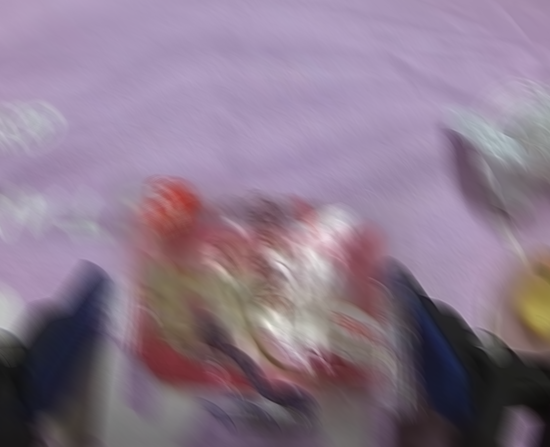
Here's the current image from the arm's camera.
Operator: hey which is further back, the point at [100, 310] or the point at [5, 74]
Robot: The point at [5, 74].
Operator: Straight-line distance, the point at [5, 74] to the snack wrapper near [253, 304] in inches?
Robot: 7.7 in.
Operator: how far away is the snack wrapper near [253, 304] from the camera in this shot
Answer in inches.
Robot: 4.0 in.
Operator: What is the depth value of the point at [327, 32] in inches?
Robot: 7.4 in.
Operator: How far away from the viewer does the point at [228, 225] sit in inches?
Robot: 4.2 in.
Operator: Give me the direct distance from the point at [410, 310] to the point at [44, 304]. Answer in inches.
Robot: 4.8 in.
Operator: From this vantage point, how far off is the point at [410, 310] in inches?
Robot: 4.2 in.
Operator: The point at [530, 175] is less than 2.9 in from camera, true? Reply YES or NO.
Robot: NO.
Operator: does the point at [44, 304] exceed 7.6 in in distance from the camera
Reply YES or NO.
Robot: NO.
